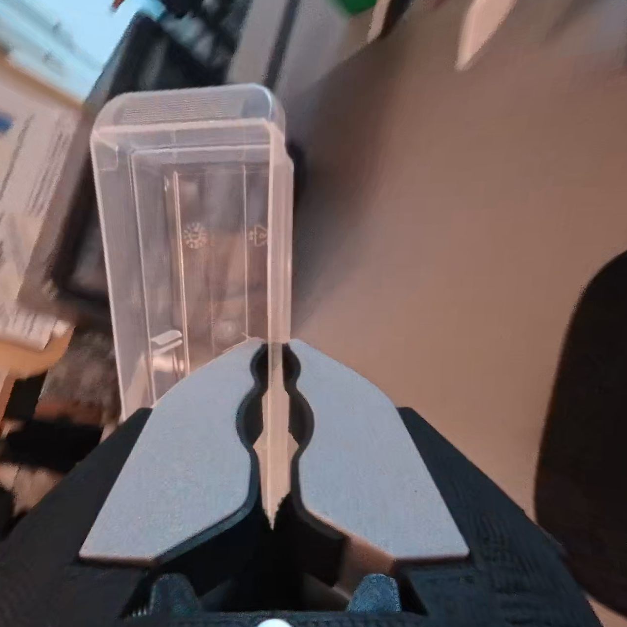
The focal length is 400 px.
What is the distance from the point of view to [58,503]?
6.4cm

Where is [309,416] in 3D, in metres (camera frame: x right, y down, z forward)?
(-0.001, 0.025, 0.091)

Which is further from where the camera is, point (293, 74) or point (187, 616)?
point (293, 74)

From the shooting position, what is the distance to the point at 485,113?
0.352 metres

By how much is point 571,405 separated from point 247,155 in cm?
20.0

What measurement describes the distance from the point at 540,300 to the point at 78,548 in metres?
0.276

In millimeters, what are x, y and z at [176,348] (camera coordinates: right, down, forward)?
(-57, 15, 159)

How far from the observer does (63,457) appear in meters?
1.770

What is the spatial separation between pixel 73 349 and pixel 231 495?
4.072 metres

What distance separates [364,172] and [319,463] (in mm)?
392

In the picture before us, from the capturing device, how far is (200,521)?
0.205 ft

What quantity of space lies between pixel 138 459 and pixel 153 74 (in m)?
0.396

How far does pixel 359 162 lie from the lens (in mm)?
442

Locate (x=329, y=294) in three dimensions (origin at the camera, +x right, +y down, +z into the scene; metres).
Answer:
(0.014, -0.015, 0.396)

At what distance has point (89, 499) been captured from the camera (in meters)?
0.065

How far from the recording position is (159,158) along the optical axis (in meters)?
0.142

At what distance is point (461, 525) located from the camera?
0.066m

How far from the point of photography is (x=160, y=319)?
0.506ft

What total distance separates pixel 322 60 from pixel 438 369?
46.9 centimetres
